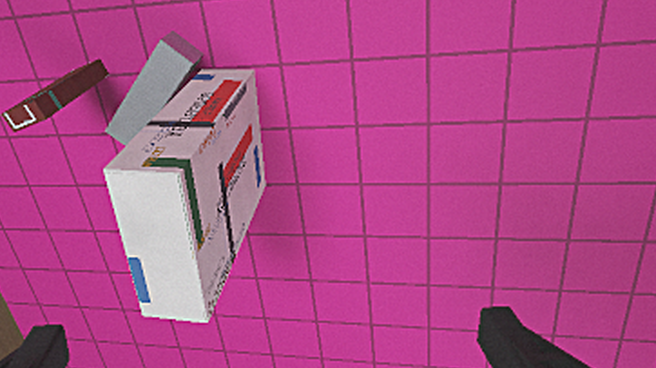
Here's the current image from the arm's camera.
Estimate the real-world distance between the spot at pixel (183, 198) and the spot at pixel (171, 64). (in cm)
14.7 cm

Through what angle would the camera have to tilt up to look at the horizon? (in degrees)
56°

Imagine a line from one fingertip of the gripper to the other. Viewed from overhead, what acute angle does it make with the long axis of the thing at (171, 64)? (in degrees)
53°

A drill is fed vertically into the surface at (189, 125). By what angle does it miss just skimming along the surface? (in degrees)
0°

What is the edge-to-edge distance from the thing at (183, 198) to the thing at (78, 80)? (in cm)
8.4 cm

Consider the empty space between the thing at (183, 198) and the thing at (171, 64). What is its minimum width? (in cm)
0.5 cm

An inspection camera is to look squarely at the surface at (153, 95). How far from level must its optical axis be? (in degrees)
90°

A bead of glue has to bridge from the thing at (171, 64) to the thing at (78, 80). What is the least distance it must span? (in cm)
2.5 cm

